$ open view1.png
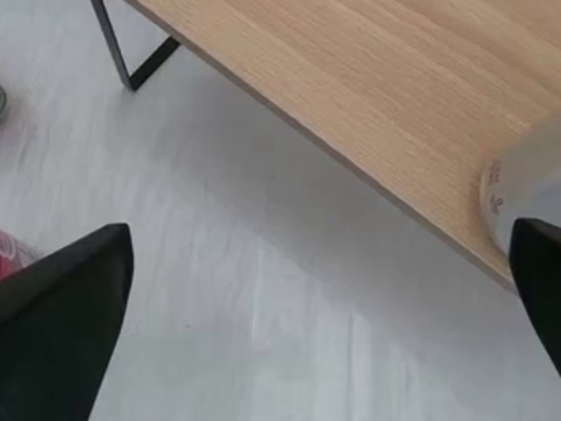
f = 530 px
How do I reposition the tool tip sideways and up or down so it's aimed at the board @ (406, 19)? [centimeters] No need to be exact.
right 6 and up 3

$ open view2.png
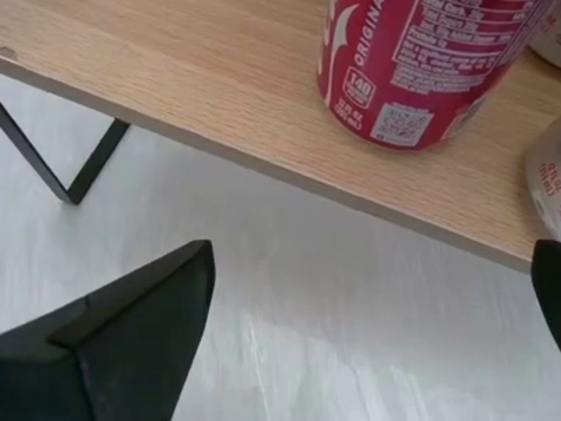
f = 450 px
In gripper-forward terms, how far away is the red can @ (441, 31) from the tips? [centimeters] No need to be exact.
3

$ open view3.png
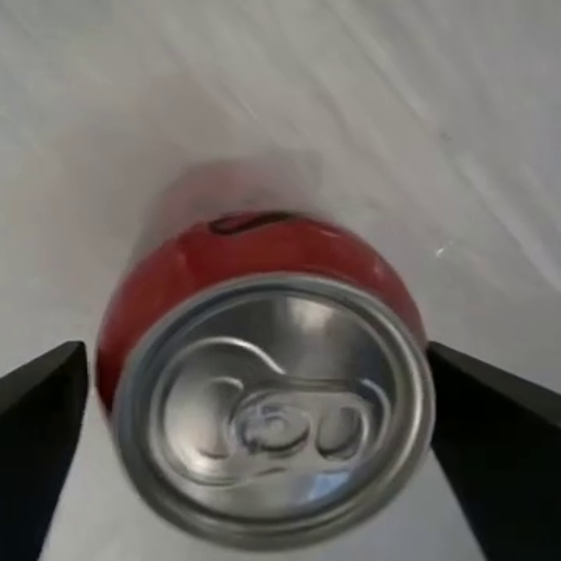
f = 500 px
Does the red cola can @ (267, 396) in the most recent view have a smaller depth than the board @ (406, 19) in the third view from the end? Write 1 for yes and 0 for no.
1

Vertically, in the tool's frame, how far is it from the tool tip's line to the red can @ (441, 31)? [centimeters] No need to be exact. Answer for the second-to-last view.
up 5

